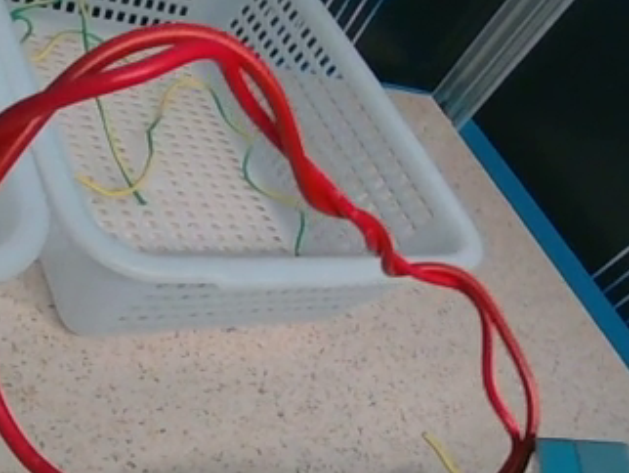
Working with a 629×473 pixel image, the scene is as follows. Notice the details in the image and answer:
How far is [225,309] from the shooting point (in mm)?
408

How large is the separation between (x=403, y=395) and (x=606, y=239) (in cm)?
37.1

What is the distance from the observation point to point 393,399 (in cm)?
49.1

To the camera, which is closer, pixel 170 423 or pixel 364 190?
pixel 170 423

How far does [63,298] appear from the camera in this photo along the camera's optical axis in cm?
36.7

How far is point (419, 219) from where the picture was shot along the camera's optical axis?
0.481 meters

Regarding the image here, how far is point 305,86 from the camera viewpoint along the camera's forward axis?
558mm

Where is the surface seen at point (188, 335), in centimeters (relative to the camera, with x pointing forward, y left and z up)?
(43.2, 7.3, -5.7)

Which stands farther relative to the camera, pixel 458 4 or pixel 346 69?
pixel 458 4

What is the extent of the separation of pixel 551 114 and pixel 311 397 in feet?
1.640

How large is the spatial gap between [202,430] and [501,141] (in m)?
0.584

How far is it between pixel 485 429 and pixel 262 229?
7.97 inches

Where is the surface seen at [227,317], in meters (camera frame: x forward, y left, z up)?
(0.424, 0.049, -0.046)

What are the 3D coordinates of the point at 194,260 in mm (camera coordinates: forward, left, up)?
(317, 51, -10)

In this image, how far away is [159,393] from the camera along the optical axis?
39.3 centimetres

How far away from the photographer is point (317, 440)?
43.2cm

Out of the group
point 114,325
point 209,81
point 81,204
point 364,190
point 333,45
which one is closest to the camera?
point 81,204

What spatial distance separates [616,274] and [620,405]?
17.2 cm

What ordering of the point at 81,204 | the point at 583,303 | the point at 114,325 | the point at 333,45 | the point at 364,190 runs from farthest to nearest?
the point at 583,303
the point at 333,45
the point at 364,190
the point at 114,325
the point at 81,204

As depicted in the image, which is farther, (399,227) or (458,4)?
(458,4)

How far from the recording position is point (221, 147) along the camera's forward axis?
0.565 meters

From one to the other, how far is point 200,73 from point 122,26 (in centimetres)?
7.0

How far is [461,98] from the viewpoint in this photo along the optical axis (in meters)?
0.882
